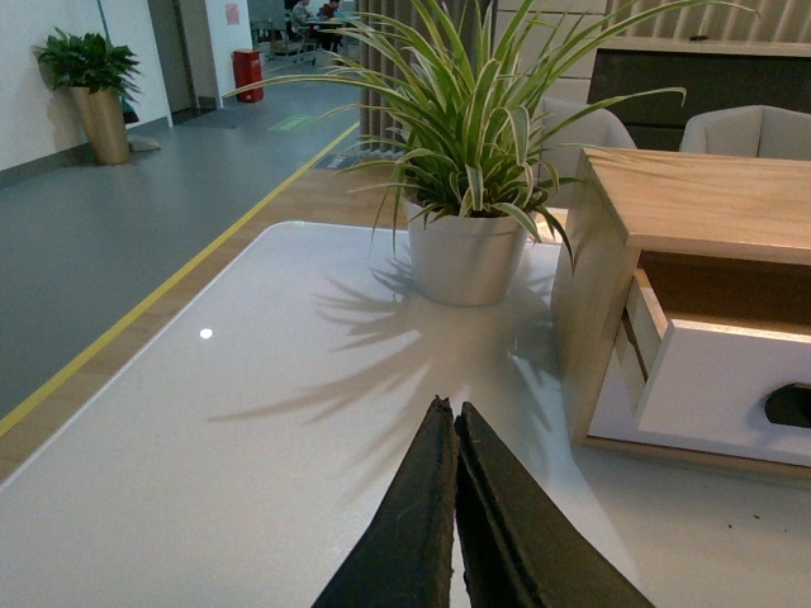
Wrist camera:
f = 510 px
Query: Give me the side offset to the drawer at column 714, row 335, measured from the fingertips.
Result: Right: 15.8 cm.
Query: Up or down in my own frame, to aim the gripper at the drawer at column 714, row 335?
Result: Down.
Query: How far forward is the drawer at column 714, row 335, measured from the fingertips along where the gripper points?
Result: 15.1 cm.
